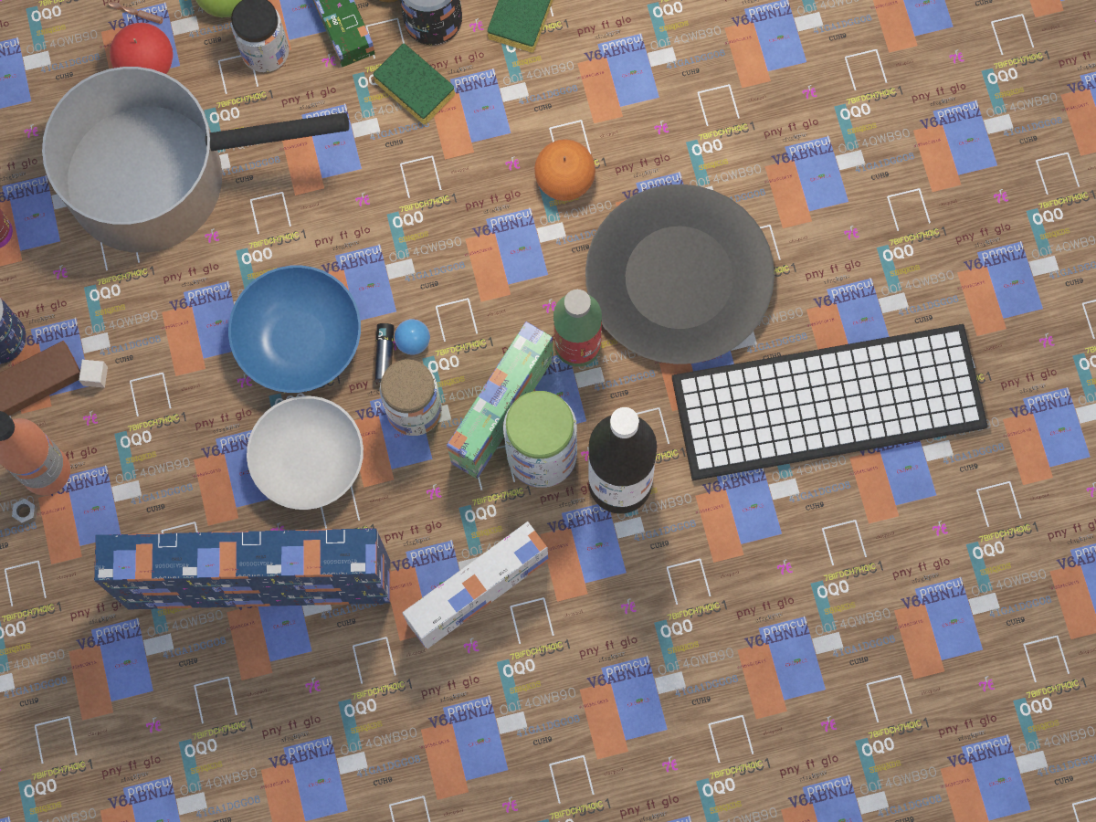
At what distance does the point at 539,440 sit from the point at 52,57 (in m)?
0.828

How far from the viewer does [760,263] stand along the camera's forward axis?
2771 mm

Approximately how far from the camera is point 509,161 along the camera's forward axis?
9.271ft

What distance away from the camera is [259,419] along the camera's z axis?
2.715 metres

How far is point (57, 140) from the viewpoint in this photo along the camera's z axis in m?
2.764

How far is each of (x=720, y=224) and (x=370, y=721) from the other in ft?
2.409

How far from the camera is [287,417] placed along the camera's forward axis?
107.62 inches

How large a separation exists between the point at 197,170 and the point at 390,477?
1.507ft

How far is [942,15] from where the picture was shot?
2865 mm

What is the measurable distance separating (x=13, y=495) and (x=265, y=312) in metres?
0.371

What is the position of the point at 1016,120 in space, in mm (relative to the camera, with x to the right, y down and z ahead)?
(581, -360, 2829)

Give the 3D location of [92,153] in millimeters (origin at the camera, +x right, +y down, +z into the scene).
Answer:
(-564, -319, 2832)

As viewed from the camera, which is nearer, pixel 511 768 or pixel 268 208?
pixel 511 768

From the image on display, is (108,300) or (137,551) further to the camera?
(108,300)

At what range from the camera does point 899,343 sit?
9.004 ft

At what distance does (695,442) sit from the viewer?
106.92 inches
